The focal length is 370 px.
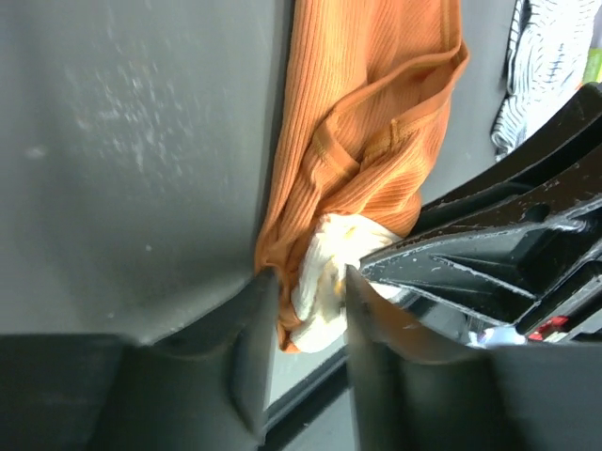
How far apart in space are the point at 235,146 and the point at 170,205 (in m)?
0.030

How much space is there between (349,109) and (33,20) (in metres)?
0.099

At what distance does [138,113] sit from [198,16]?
3.3 cm

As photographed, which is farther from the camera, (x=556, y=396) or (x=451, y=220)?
(x=451, y=220)

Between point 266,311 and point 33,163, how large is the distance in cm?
7.0

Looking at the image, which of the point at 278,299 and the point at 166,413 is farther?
the point at 278,299

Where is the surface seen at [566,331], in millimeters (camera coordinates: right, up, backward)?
(114, -46, -159)

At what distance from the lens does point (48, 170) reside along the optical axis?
3.51 inches

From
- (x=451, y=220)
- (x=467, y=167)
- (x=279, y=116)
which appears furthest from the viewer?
(x=467, y=167)

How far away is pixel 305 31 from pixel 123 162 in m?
0.074

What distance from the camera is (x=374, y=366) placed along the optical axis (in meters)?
0.067

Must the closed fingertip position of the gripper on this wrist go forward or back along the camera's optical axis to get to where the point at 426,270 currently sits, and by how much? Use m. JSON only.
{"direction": "forward", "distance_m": 0.021}

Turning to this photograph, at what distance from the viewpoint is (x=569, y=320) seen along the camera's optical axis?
159 millimetres

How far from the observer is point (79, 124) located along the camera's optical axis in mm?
91

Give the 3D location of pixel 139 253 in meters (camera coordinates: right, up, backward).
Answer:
(-0.051, -0.008, -0.113)

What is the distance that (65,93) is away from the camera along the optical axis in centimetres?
8.7

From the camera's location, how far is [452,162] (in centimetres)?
26.7

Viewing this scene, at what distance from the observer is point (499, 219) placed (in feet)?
0.479

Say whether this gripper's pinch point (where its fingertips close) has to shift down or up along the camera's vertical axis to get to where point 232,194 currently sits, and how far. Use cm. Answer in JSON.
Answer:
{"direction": "up", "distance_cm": 3.1}

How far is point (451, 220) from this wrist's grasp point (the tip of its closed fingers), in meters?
0.070

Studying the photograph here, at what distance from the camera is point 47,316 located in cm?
9.9

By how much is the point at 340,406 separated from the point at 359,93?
0.201 m

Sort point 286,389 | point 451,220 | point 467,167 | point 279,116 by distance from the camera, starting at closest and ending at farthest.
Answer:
point 279,116, point 451,220, point 286,389, point 467,167

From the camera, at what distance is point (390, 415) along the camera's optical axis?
6.0cm

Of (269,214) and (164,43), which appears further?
(269,214)

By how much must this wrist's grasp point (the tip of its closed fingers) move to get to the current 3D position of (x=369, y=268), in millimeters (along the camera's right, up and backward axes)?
(27, 0, -14)

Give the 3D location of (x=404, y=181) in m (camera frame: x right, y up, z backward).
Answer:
(0.041, 0.018, -0.152)
